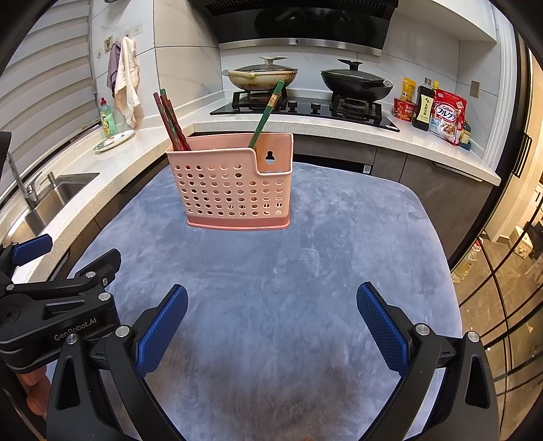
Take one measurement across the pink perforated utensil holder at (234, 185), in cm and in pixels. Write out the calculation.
Real size ≈ 16.0 cm
Opposite edges: (230, 134), (230, 230)
Size in pixels = 230 - 134 = 96 px
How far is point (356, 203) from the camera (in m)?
0.411
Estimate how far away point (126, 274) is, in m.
0.280
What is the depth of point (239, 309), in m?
0.253
